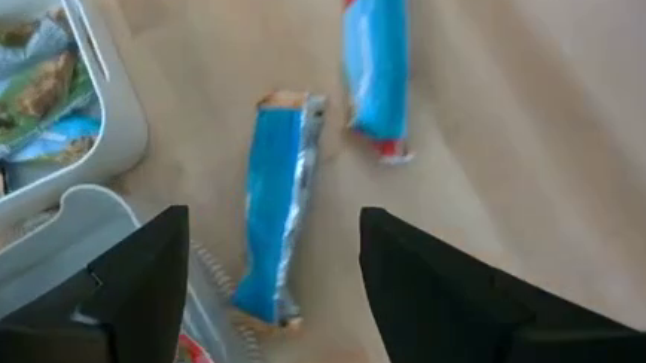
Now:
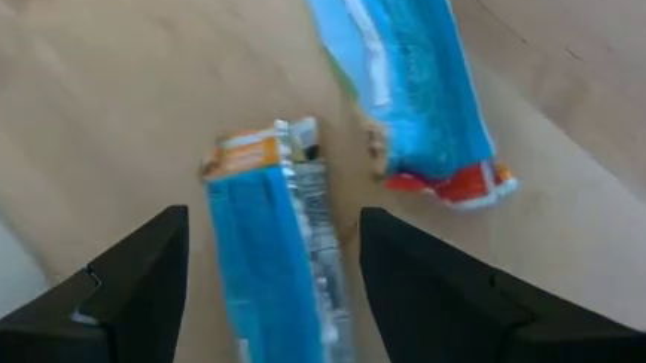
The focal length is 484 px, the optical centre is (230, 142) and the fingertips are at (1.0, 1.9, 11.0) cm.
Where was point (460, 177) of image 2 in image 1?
[387, 144]
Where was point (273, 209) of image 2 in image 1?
[290, 133]
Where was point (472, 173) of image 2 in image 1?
[393, 143]
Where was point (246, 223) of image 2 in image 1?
[272, 136]
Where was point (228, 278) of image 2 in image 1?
[252, 161]
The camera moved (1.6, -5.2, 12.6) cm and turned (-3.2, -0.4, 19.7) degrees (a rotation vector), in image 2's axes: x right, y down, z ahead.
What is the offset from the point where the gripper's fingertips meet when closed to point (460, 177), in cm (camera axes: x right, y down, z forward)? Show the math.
Match in image 1: (387, 144)
Lens distortion: small
Without the rotation = (387, 144) rotated by (3.2, 0.4, -19.7) degrees = (378, 63)
Parallax in y = 63 − 177 = -114 px
Pixels from centre = 63 − 142 = -79 px
Depth = (focal length × move down − pixels from centre × move ahead) ÷ parallax = (484 × (-5.2) − (-79) × 12.6) ÷ (-114) = (-2516.8 − (-995.4)) ÷ (-114) = -1521.4 ÷ (-114) = 13.3 cm
Right of the camera = (x − centre x) × depth ÷ focal length = (460 − 230) × 13.3 ÷ 484 = 6.3 cm
Down from the camera = (y − centre y) × depth ÷ focal length = (177 − 142) × 13.3 ÷ 484 = 1.0 cm
Offset = (right, down, depth) − fingertips = (6.3, 1.0, 13.3) − (1.0, 1.9, 11.0) = (5.3, -0.9, 2.3) cm
Between the fingers? no
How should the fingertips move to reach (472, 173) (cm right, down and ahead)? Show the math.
Match in image 1: (393, 143)
Lens distortion: small
Without the rotation = (393, 143) rotated by (3.2, 0.4, -19.7) degrees = (384, 60)
Parallax in y = 60 − 173 = -113 px
Pixels from centre = 60 − 142 = -82 px
Depth = (focal length × move down − pixels from centre × move ahead) ÷ parallax = (484 × (-5.2) − (-82) × 12.6) ÷ (-113) = (-2516.8 − (-1033.2)) ÷ (-113) = -1483.6 ÷ (-113) = 13.1 cm
Right of the camera = (x − centre x) × depth ÷ focal length = (472 − 230) × 13.1 ÷ 484 = 6.5 cm
Down from the camera = (y − centre y) × depth ÷ focal length = (173 − 142) × 13.1 ÷ 484 = 0.8 cm
Offset = (right, down, depth) − fingertips = (6.5, 0.8, 13.1) − (1.0, 1.9, 11.0) = (5.5, -1.1, 2.1) cm
Between the fingers? no
